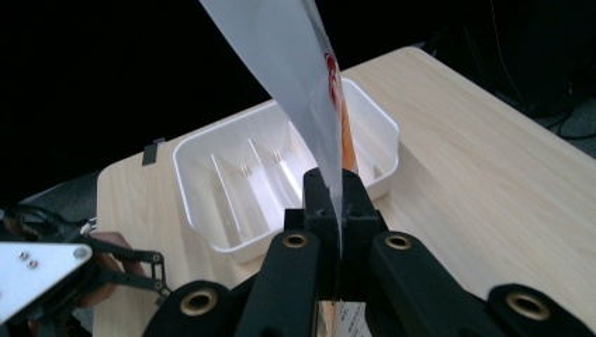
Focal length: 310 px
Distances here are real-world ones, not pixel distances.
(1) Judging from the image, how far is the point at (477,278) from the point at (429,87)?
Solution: Best guess: 12.2 inches.
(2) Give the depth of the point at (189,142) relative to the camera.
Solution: Somewhere near 14.3 inches.
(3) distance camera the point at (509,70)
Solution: Roughly 48.7 inches.
